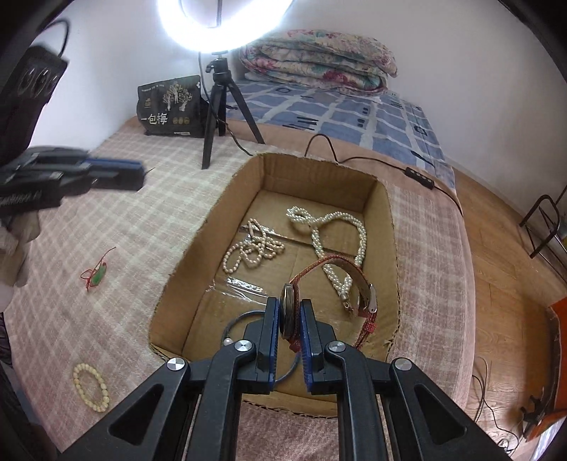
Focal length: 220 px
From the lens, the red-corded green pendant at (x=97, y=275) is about 21.1 cm away.
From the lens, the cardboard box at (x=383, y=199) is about 23.9 cm away.
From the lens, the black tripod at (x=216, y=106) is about 30.8 cm away.
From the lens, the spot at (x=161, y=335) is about 14.1 cm away.
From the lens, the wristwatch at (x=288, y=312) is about 11.0 cm away.
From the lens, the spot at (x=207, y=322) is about 19.3 cm away.
